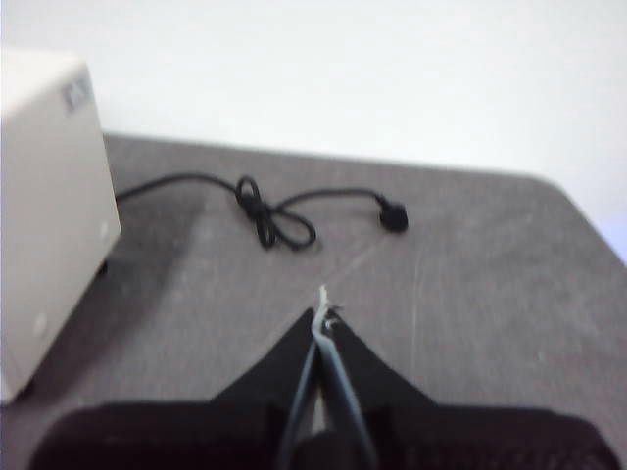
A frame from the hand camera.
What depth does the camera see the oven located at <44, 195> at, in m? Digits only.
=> 0.316
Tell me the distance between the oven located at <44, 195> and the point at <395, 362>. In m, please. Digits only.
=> 0.311
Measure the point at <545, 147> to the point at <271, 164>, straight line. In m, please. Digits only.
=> 0.446
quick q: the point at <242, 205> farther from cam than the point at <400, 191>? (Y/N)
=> N
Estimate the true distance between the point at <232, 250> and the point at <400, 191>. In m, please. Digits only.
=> 0.285
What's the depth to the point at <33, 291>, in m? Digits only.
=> 0.312
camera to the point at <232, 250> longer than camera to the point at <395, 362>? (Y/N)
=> Y
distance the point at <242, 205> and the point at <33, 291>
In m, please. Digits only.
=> 0.284
